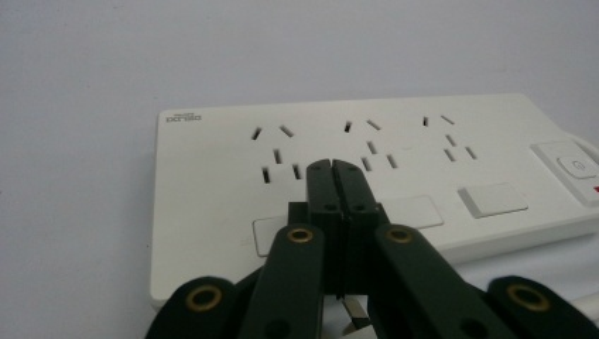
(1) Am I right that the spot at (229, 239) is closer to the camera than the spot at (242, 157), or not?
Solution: Yes
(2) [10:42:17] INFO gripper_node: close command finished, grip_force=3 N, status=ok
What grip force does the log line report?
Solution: The log line reports a grip force of 3 N.
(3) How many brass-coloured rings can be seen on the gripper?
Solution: Four brass-coloured rings can be seen on the gripper.
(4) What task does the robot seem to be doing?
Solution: It seems to be putting a plug into a power strip.
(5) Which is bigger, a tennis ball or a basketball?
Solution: A basketball is bigger than a tennis ball.
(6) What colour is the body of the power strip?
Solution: The body of the power strip is white.
